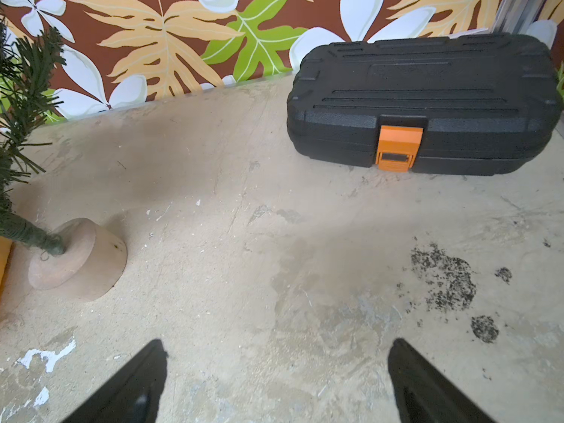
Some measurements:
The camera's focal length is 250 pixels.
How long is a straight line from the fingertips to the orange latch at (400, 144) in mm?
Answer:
222
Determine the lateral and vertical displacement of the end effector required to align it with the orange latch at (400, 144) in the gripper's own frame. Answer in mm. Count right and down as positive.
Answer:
(119, -31)
